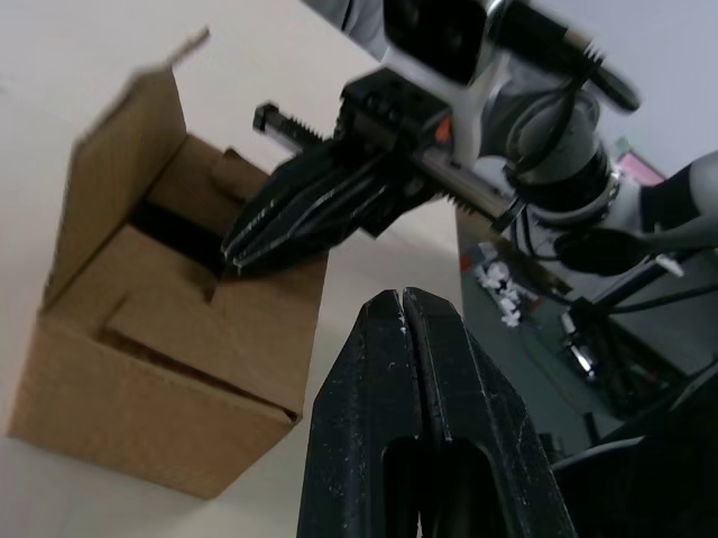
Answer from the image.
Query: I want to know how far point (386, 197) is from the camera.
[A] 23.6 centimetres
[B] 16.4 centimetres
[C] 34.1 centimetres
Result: B
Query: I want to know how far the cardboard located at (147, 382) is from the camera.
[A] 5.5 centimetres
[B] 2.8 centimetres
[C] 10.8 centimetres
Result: C
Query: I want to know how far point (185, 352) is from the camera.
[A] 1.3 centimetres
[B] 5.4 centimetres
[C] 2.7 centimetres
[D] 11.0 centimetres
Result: D
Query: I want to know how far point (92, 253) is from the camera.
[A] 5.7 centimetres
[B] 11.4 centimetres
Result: B
